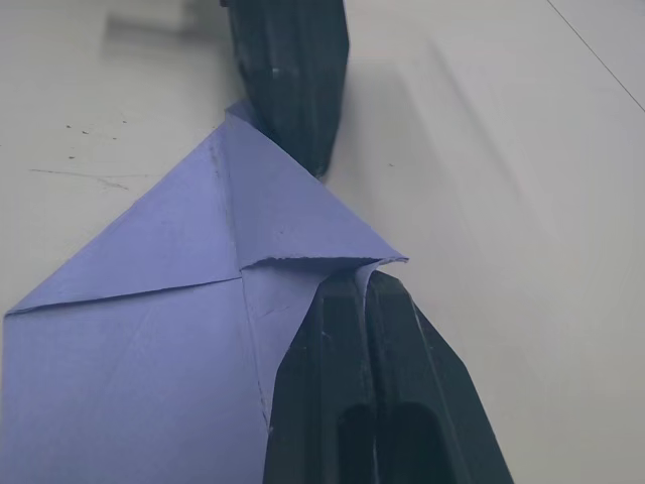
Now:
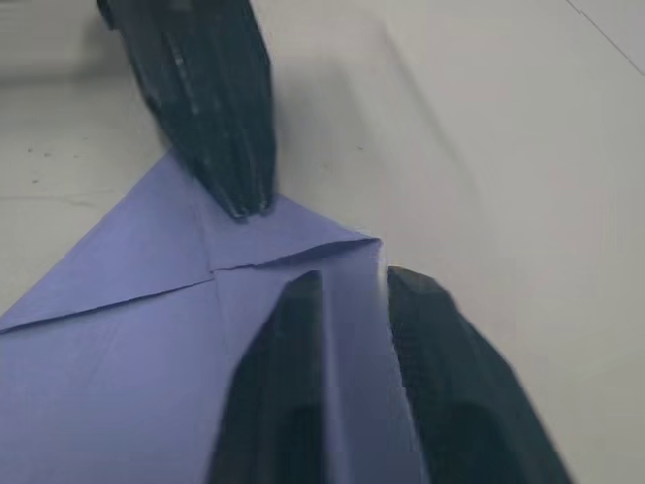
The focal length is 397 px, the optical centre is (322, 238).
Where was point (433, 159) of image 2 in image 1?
[486, 169]
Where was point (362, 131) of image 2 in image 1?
[420, 132]
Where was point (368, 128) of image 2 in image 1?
[426, 130]
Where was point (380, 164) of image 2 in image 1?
[438, 165]
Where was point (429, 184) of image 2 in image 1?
[483, 191]
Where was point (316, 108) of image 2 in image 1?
[379, 103]
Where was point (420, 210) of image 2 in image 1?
[475, 213]
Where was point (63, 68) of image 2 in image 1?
[140, 25]
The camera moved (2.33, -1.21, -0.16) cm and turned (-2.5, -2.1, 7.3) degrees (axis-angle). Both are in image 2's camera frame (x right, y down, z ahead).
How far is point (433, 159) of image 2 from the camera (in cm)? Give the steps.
Match in image 1: (486, 169)
Lens distortion: small
Without the rotation = (486, 169) rotated by (2.5, 2.1, -7.3) degrees = (493, 128)
Disparity in x = 493 - 433 = 60 px
Pixels from centre = 493 - 322 = 171 px
Depth = (focal length * move right - pixels from centre * move ahead) / disparity = (397 * 2.33 - 171 * (-0.16)) / 60 = (925.01 - (-27.36)) / 60 = 952.37 / 60 = 15.9 cm
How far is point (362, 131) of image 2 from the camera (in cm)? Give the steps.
Match in image 1: (420, 132)
Lens distortion: small
Without the rotation = (420, 132) rotated by (2.5, 2.1, -7.3) degrees = (421, 99)
Disparity in x = 421 - 362 = 59 px
Pixels from centre = 421 - 322 = 99 px
Depth = (focal length * move right - pixels from centre * move ahead) / disparity = (397 * 2.33 - 99 * (-0.16)) / 59 = (925.01 - (-15.84)) / 59 = 940.85 / 59 = 15.9 cm
